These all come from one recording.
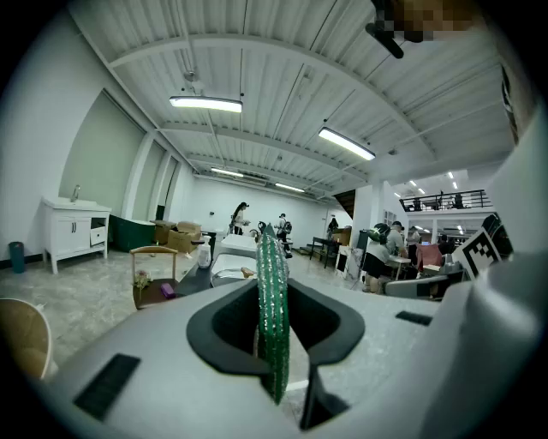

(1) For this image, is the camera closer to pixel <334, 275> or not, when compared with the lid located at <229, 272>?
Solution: No.
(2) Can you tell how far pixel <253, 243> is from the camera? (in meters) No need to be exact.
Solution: 2.8 m.
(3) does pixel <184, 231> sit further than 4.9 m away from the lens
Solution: No.
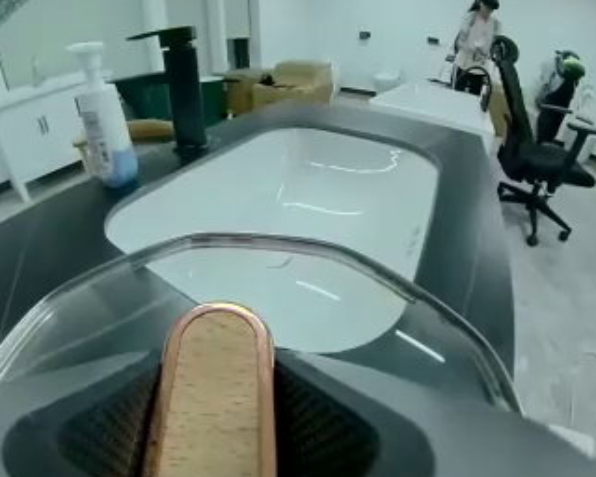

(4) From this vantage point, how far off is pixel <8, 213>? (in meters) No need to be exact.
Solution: 1.4 m.
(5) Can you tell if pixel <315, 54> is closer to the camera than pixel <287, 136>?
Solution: No.
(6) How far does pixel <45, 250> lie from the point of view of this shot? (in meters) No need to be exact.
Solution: 0.2 m.
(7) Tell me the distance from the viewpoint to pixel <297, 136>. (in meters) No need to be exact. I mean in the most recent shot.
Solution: 0.5 m.
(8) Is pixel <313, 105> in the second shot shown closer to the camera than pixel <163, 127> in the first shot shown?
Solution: Yes.
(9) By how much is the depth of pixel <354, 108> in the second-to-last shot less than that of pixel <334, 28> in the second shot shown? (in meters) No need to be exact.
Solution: 2.9 m.
